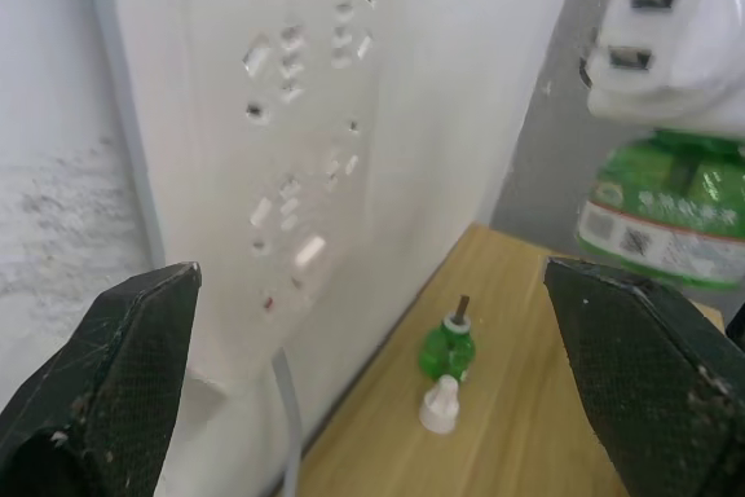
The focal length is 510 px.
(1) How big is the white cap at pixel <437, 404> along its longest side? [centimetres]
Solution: 3.8 centimetres.
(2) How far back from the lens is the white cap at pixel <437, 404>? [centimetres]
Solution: 36.5 centimetres.
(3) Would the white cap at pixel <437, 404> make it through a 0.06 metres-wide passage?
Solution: Yes.
